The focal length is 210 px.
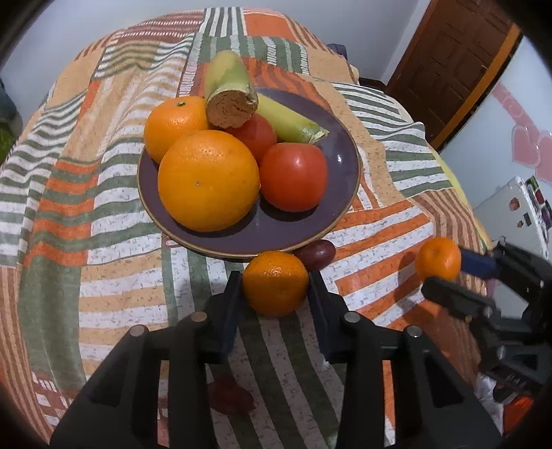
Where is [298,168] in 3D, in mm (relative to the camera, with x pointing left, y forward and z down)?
(-13, 125, -33)

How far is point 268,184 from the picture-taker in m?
0.129

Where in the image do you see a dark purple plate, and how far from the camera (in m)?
(340, 155), 0.179 m

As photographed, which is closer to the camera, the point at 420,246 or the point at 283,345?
the point at 283,345

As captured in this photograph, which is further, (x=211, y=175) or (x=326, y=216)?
(x=326, y=216)

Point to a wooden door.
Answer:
[452,65]

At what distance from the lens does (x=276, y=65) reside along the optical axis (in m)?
0.283

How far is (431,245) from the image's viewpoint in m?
0.109

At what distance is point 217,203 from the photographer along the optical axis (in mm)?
112

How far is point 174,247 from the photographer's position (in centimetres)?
13.1

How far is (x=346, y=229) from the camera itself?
155mm

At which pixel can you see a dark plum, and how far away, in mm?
[316, 249], 129 mm

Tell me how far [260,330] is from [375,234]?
112mm

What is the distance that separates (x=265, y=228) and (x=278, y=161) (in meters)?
0.047

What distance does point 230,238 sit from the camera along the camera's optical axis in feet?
0.449

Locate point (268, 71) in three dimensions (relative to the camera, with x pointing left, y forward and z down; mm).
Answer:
(14, 271, -236)

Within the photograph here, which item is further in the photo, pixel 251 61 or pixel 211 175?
pixel 251 61

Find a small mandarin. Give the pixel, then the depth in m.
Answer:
(275, 283), 0.102 m

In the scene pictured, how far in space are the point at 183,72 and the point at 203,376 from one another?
332 mm

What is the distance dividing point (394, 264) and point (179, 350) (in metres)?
0.149

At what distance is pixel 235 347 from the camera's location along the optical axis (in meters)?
0.105
